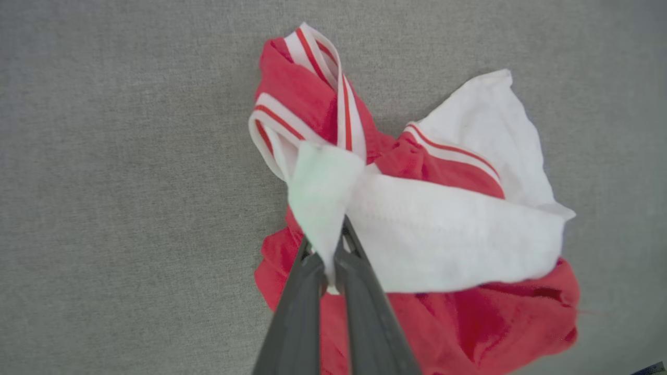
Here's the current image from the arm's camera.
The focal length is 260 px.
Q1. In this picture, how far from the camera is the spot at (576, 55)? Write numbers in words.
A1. Twenty-one centimetres

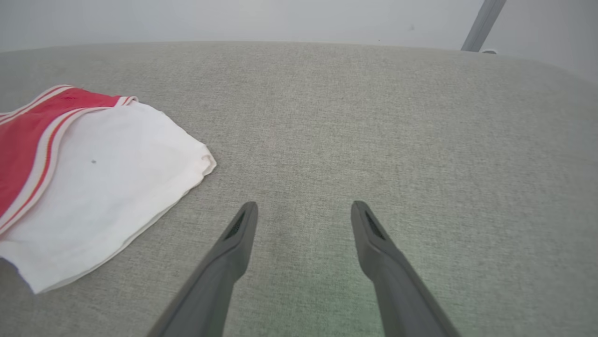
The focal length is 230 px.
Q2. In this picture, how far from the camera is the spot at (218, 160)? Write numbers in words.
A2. Eighteen centimetres

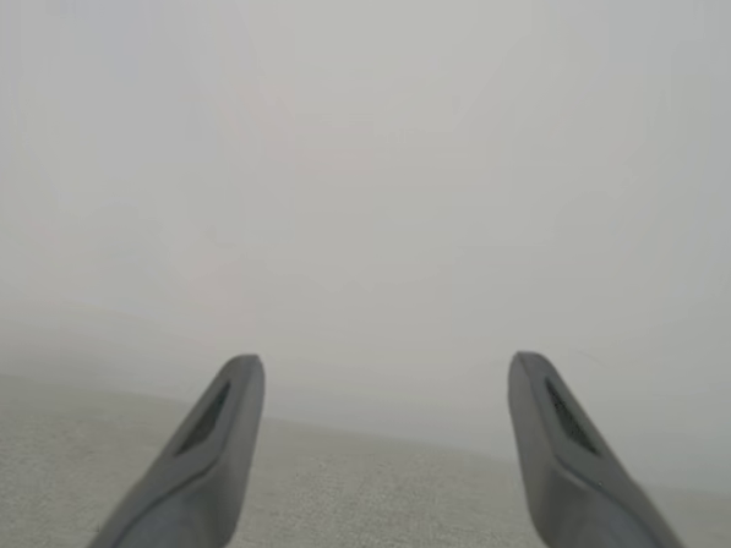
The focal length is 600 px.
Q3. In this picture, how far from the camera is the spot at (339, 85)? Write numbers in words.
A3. Fifty-three centimetres

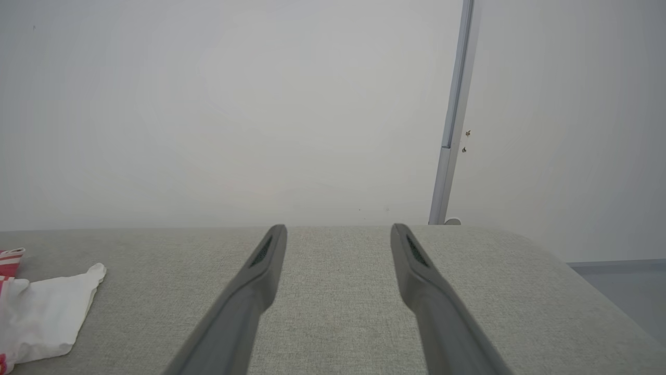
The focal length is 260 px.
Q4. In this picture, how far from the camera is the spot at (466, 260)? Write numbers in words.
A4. Thirty-four centimetres

